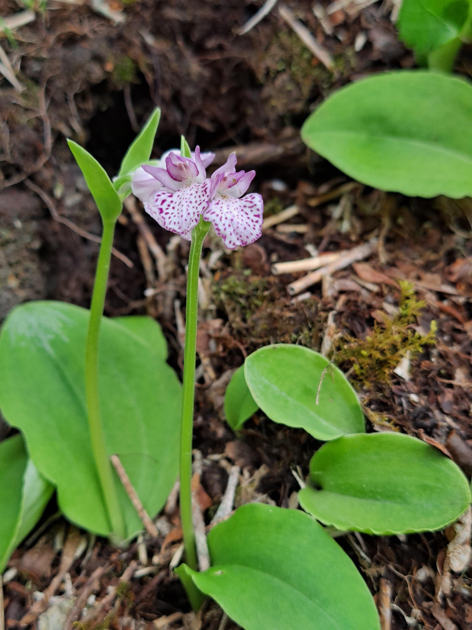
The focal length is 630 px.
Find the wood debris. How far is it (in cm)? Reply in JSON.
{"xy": [332, 268], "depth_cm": 16.9}
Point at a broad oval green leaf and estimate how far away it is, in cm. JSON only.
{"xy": [299, 391], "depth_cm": 13.7}
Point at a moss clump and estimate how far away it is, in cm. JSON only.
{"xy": [386, 342], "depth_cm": 14.8}
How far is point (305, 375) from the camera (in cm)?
13.8
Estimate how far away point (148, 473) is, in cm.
15.5
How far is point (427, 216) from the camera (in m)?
0.179
